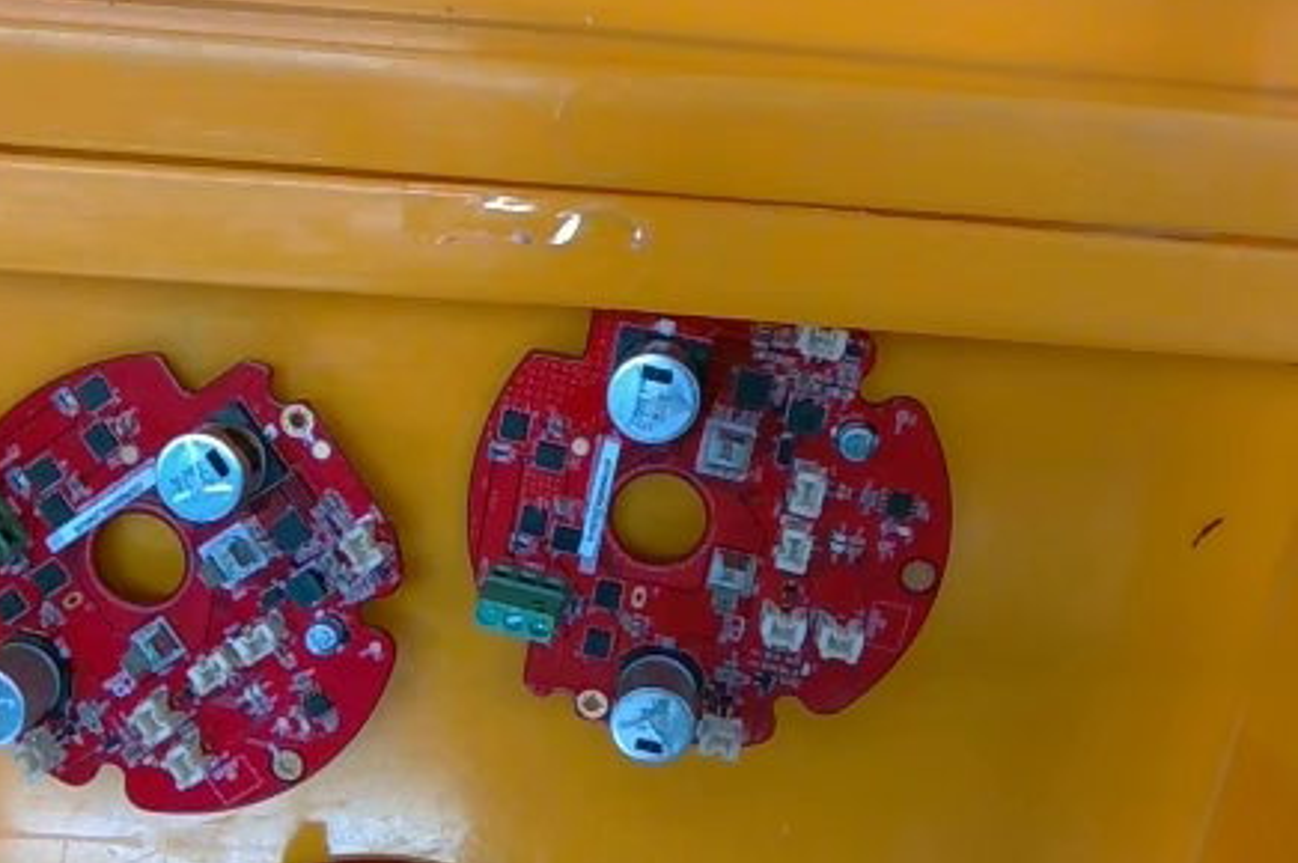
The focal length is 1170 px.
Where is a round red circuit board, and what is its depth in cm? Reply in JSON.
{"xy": [823, 537], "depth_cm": 21.8}
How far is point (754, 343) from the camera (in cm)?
21.1
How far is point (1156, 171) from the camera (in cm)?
14.7
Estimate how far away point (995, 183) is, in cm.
14.8
